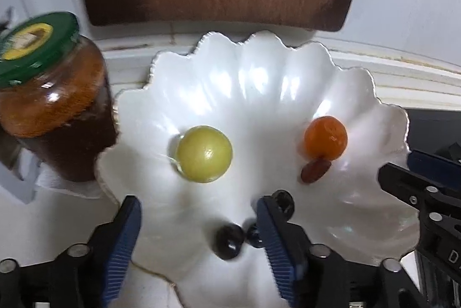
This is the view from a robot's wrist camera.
- Determine whether the green fruit located at (205, 149) or the white scalloped bowl located at (259, 90) is closer to the camera.
- The green fruit
- Width across the green fruit located at (205, 149), please.
- 4.4 cm
- Quick check: how far is the white scalloped bowl located at (259, 90) from the green fruit located at (205, 149)?
- 12.2 cm
